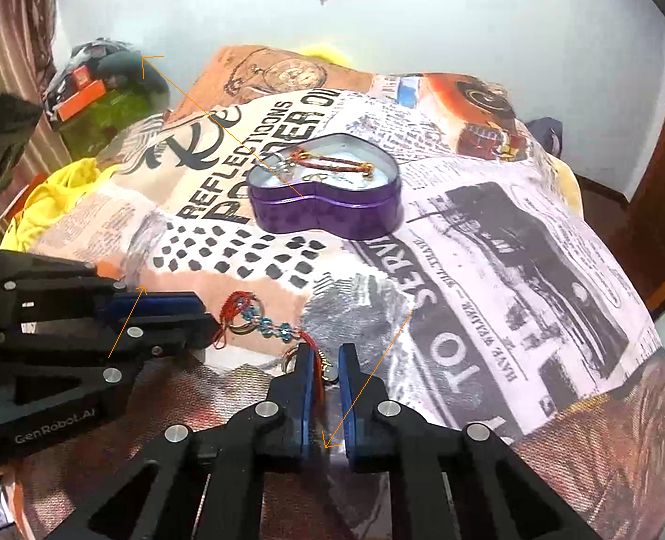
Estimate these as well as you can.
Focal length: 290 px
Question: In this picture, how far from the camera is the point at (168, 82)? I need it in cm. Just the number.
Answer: 121.0

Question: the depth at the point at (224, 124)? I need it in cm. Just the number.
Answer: 30.1

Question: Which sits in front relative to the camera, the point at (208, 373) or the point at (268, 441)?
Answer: point at (268, 441)

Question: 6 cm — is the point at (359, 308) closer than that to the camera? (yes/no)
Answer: no

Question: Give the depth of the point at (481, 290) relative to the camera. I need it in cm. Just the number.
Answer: 13.4

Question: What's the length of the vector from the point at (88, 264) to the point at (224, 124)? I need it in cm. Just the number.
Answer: 25.3

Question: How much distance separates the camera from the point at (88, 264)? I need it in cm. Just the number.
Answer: 11.7

